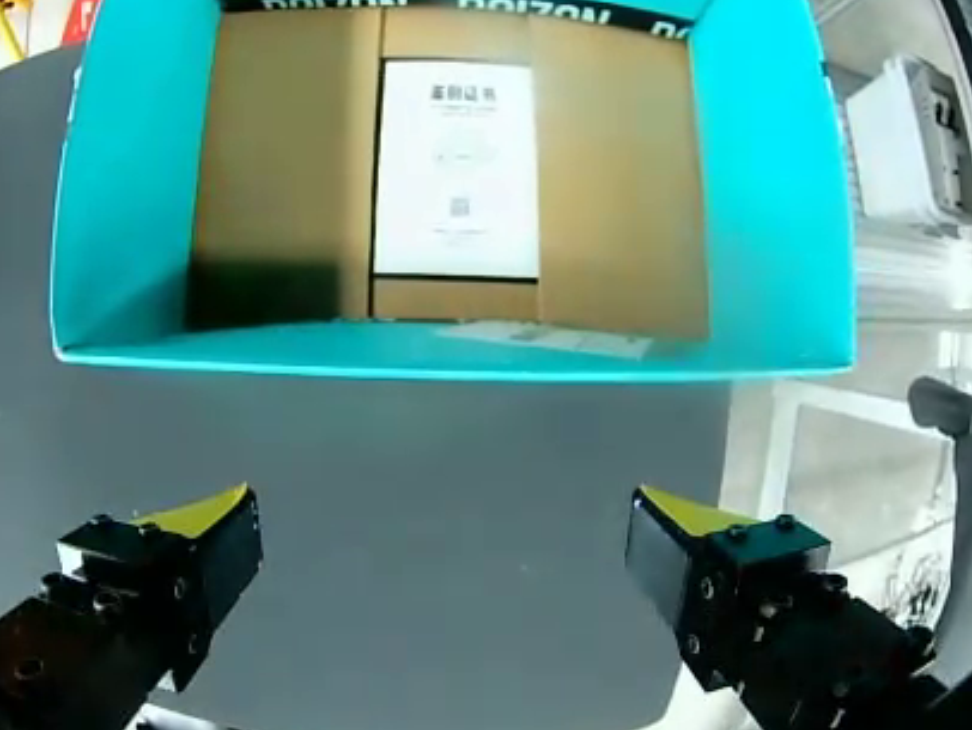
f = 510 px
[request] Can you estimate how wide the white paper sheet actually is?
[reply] Measured across, the white paper sheet comes to 112 mm.
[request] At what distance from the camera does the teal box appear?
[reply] The camera sees the teal box at a depth of 244 mm.
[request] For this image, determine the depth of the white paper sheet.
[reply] The white paper sheet sits 347 mm from the camera.
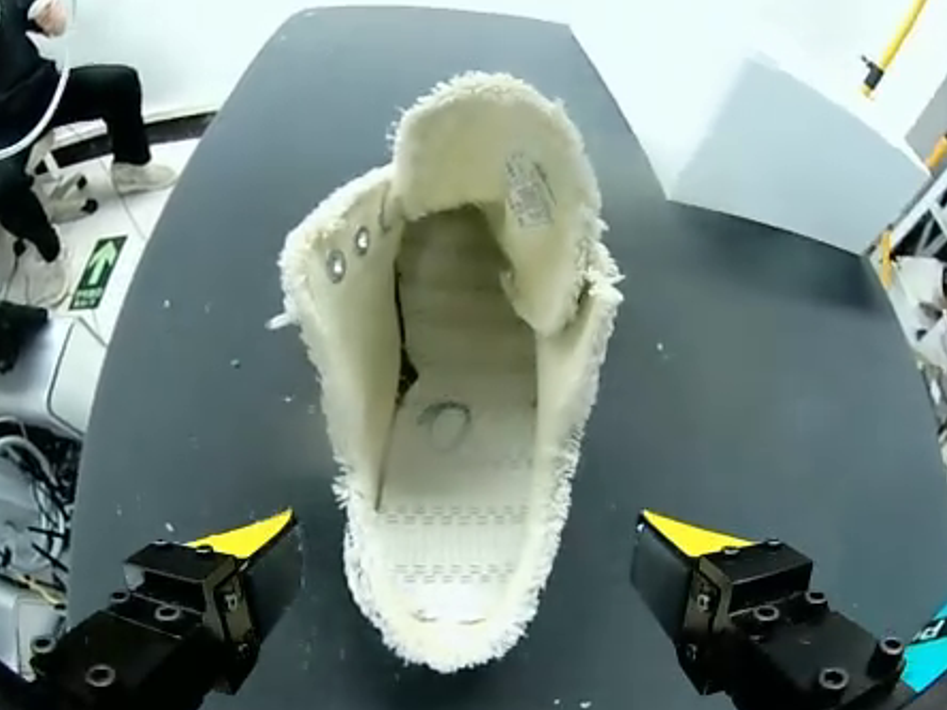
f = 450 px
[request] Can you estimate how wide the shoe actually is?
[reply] Measured across, the shoe comes to 88 mm.
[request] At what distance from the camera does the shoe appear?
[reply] The camera sees the shoe at a depth of 202 mm.
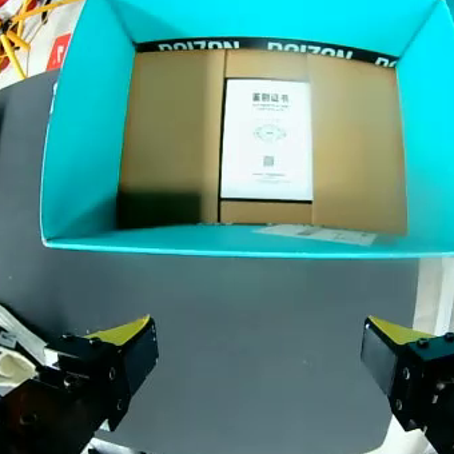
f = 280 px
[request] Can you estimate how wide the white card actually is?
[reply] Measured across, the white card comes to 114 mm.
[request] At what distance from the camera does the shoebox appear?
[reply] The camera sees the shoebox at a depth of 251 mm.
